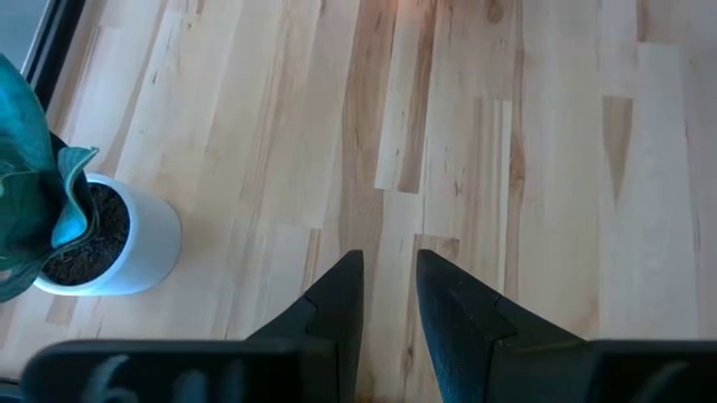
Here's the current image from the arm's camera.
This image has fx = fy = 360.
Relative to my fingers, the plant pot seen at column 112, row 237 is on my left.
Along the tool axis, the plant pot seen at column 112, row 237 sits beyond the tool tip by 16.5 centimeters.
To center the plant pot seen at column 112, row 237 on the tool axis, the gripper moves 21.0 centimeters left and 6.8 centimeters down.
